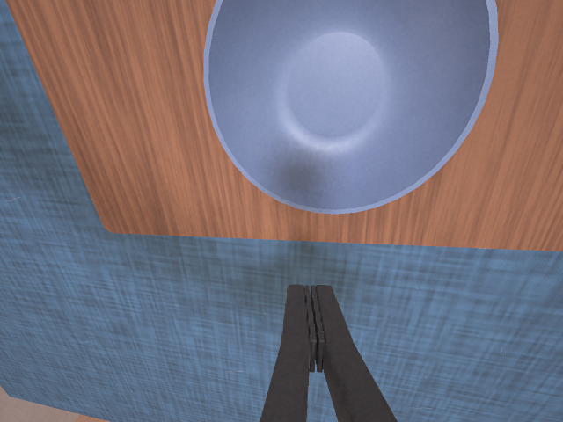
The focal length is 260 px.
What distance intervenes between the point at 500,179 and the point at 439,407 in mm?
271

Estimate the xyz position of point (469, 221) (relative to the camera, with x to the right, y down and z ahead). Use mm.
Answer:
(138, 7, 188)

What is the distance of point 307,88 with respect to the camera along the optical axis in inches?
6.48

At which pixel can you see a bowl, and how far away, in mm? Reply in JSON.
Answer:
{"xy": [346, 93], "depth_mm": 162}

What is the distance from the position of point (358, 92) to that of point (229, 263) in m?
0.18

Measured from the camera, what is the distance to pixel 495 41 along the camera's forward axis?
0.365 feet

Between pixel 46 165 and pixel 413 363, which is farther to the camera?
pixel 413 363

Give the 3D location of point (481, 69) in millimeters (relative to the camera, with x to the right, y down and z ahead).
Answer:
(93, -65, 118)

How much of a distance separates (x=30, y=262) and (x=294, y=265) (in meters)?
0.32

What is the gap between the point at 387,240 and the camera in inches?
8.14

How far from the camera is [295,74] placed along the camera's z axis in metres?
0.16

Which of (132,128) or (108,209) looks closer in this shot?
(132,128)

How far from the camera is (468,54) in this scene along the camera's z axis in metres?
0.12

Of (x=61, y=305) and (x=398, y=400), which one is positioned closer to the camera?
(x=398, y=400)

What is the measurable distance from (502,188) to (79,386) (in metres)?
0.64

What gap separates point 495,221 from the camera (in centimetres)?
18.4

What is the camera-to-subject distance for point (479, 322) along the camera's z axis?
22.6 cm

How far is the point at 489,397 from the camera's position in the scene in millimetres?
267
